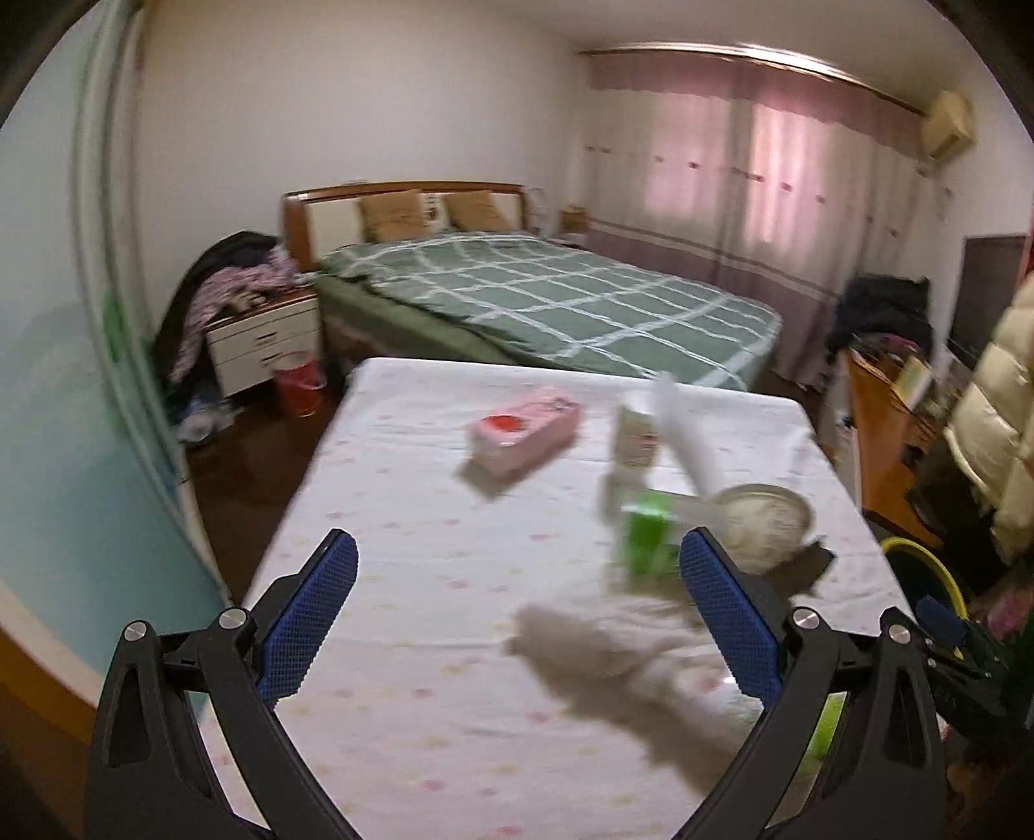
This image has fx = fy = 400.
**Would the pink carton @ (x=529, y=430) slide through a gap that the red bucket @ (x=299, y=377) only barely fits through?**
yes

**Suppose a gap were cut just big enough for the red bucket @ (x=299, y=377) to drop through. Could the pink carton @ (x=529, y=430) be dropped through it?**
yes

